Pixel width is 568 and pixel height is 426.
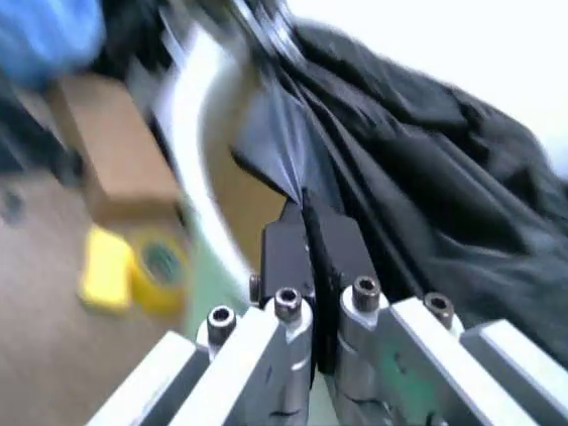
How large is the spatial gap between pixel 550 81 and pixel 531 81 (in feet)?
0.062

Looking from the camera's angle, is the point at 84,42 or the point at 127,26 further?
the point at 127,26

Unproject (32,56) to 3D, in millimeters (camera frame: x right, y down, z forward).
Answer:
(-476, -222, 587)

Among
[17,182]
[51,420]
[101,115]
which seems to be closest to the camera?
[51,420]

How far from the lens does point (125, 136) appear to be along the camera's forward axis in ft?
2.322

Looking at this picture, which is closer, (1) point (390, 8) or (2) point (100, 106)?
(1) point (390, 8)

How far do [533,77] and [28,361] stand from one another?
707 mm

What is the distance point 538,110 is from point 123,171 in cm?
68.4

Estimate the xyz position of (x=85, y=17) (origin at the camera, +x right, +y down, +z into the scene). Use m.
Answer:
(-0.383, -0.282, 0.603)

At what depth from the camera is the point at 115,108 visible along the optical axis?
2.411 ft

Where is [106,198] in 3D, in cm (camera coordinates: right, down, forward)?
(-33.3, -2.1, 59.3)

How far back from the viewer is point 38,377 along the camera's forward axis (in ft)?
1.337

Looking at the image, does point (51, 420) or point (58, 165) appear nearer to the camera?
point (51, 420)

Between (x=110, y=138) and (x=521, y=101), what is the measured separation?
2.343 ft

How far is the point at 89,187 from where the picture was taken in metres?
0.595

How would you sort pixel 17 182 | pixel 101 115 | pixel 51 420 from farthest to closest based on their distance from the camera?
pixel 101 115 → pixel 17 182 → pixel 51 420

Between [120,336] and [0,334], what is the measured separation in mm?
158

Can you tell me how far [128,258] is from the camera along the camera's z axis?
0.579 metres

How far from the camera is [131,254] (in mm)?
584

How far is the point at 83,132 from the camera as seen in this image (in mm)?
623

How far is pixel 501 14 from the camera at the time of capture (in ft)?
1.477

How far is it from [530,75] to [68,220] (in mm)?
720

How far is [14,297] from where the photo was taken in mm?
434
